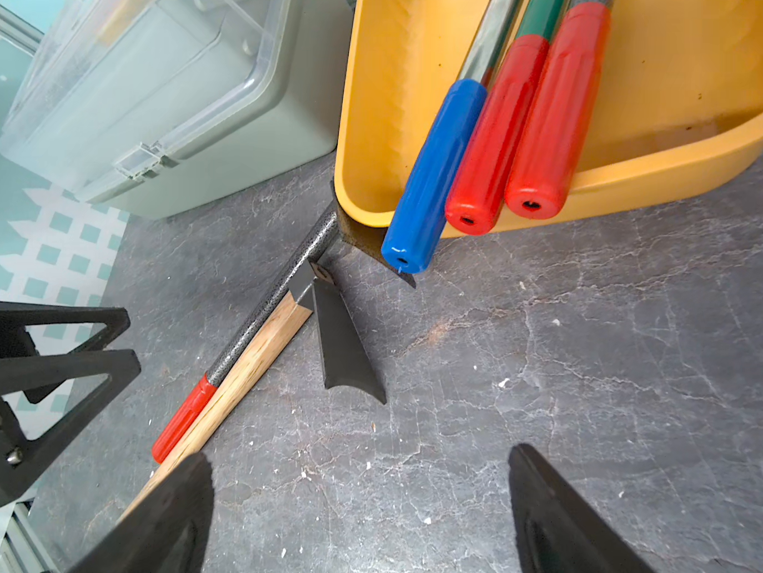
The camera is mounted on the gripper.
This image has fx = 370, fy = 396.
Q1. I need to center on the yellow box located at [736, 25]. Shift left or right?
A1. Right

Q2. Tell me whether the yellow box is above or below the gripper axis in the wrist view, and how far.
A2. Up: 10.9 cm

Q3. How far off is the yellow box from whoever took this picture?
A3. 20.9 cm

